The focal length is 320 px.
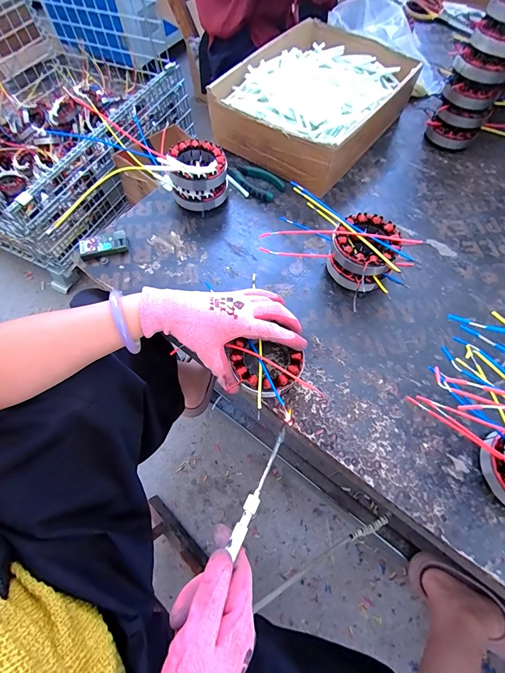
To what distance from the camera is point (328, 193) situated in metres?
0.528

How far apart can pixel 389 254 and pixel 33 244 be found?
1.034m

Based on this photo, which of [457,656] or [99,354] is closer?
[99,354]

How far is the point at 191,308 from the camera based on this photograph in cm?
32.8

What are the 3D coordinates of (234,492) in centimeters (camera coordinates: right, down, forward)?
(-4.8, 41.1, 83.4)

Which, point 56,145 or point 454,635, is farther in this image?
point 56,145

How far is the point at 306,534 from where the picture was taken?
78.7 centimetres

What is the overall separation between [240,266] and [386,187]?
29.9 cm

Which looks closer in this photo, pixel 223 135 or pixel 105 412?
pixel 105 412

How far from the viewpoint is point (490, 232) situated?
498 millimetres

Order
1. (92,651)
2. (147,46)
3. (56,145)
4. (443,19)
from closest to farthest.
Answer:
1. (92,651)
2. (443,19)
3. (56,145)
4. (147,46)

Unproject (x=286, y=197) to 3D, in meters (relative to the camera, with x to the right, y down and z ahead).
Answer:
(0.057, -0.231, 0.524)

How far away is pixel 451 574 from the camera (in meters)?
0.568

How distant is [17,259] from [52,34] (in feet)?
2.981

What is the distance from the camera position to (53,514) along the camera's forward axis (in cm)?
34.1

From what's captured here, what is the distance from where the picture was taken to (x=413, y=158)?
572 millimetres

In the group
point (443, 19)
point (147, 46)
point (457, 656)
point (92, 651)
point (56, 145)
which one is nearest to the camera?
point (92, 651)

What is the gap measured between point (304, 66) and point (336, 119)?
16.8cm

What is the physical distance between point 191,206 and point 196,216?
0.62 inches

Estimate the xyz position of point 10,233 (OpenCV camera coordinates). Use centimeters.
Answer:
(-77.0, -32.6, 100.4)

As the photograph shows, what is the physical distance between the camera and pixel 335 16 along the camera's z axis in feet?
1.901

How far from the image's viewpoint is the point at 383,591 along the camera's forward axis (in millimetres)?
730

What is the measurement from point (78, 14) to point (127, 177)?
2.061 feet
